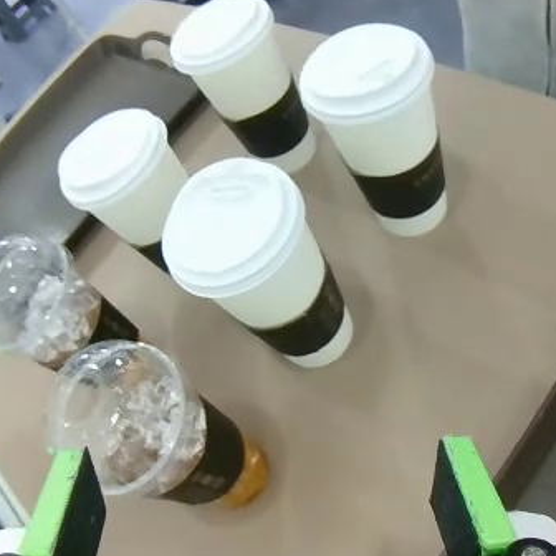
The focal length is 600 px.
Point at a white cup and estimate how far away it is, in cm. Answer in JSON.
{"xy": [121, 174], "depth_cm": 39.1}
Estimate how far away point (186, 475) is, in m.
0.326
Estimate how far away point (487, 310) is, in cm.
44.0
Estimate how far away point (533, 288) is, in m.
0.437
